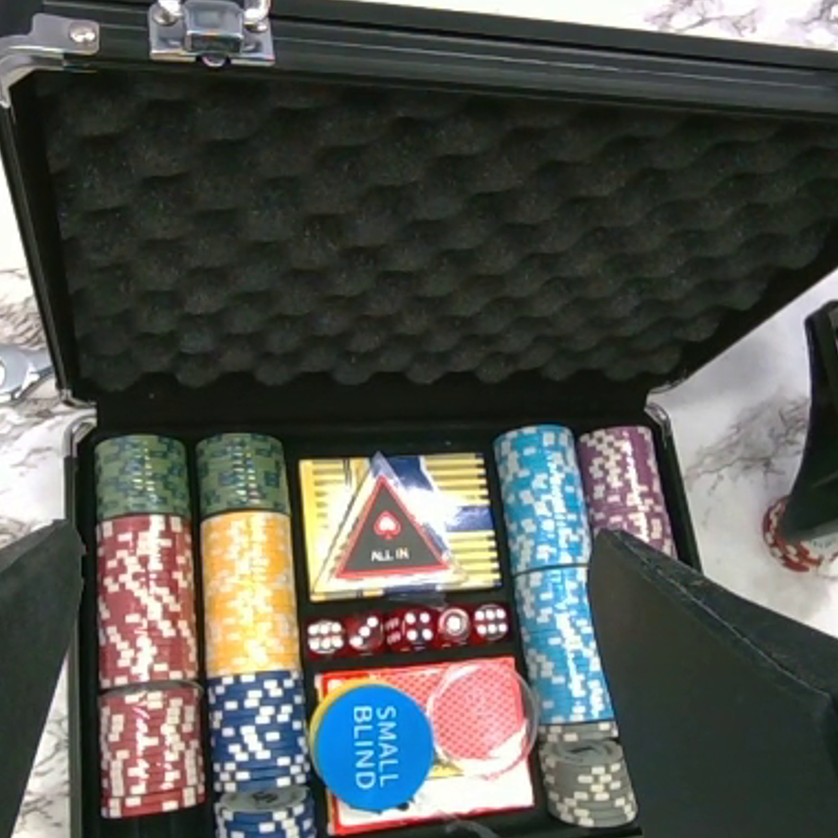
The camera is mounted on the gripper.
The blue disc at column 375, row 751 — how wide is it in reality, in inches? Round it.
approximately 2in
